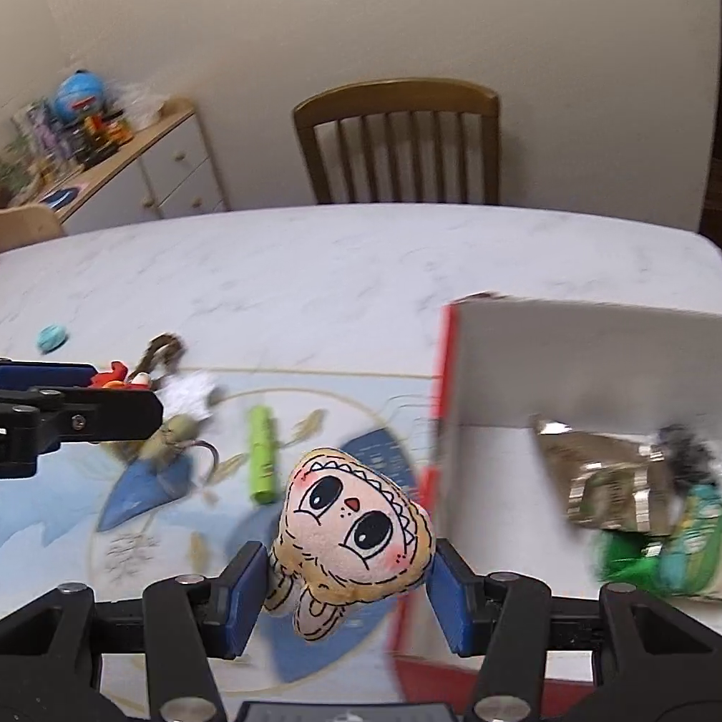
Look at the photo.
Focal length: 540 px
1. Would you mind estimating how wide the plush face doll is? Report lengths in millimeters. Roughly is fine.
The span of the plush face doll from edge to edge is 37 mm.
